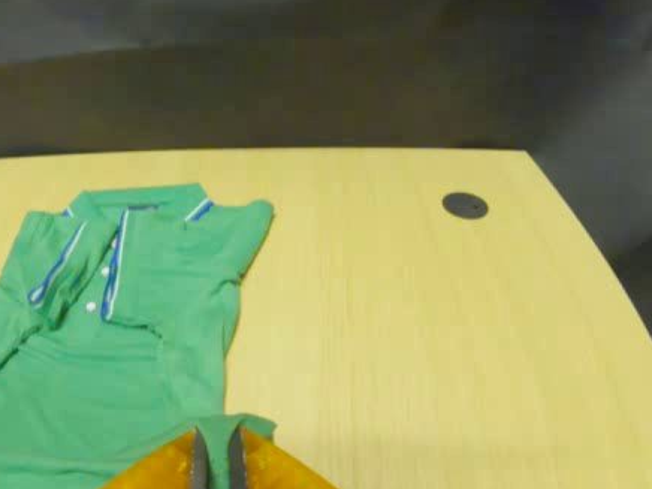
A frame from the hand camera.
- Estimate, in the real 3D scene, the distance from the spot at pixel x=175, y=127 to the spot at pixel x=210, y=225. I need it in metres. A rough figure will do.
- 0.21m.
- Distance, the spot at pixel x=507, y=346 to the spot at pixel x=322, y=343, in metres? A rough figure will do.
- 0.16m.
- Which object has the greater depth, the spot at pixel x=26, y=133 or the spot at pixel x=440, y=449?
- The spot at pixel x=26, y=133.
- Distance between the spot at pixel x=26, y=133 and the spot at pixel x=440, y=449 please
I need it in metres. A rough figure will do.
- 0.70m.
